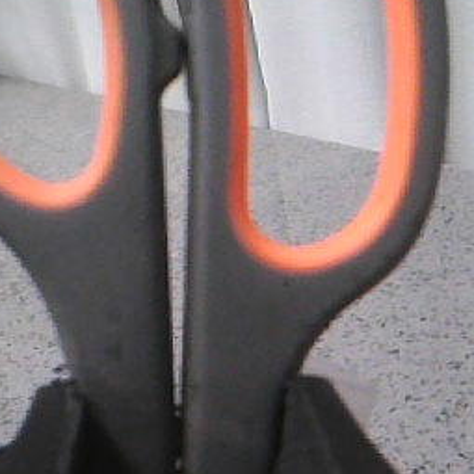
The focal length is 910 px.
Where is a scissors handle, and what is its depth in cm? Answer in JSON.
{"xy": [263, 294], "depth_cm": 11.5}
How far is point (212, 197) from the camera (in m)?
0.12
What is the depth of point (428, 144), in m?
0.12
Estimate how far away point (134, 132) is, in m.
0.11
